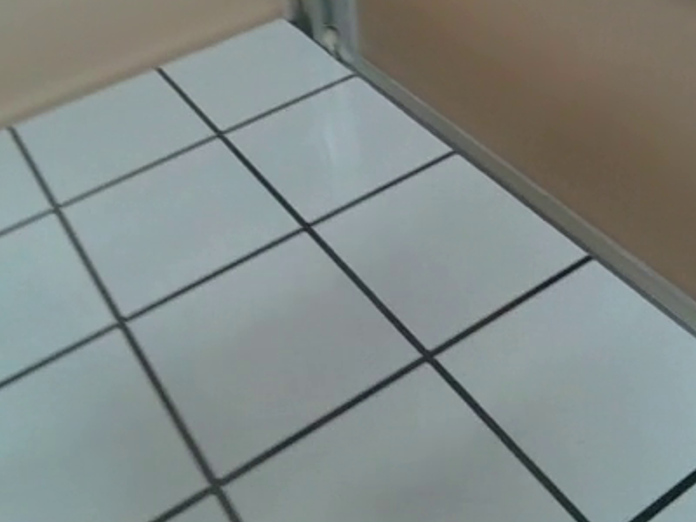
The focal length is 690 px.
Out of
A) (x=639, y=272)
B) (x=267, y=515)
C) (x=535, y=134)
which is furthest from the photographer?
(x=535, y=134)

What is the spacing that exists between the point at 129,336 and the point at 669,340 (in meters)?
0.233

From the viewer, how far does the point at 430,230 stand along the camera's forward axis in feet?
1.107

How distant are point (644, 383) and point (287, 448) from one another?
5.62 inches

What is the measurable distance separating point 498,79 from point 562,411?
208 mm

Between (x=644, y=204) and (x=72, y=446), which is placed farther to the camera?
(x=644, y=204)

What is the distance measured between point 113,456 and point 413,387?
12.2cm

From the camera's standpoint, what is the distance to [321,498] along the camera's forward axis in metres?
0.246

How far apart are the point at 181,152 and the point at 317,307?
148 millimetres

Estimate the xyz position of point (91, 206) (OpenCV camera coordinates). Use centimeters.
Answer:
(-13.8, -2.9, 37.6)

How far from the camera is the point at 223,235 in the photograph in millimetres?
350

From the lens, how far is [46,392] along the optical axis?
0.292 meters

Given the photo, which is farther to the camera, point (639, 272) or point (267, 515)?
point (639, 272)

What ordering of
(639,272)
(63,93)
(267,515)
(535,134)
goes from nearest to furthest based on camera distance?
(267,515), (639,272), (535,134), (63,93)

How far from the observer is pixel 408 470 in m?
0.250

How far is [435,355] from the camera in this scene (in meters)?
0.285

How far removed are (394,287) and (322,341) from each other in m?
0.043

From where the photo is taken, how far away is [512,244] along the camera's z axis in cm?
32.5

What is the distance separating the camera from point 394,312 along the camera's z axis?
0.996 feet

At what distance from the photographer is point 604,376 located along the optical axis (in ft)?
0.884

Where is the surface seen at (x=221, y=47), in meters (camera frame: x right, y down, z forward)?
(-0.085, -0.142, 0.478)

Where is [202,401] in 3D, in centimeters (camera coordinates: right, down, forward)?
(-6.0, 5.8, 28.1)

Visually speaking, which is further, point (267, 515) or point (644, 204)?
point (644, 204)
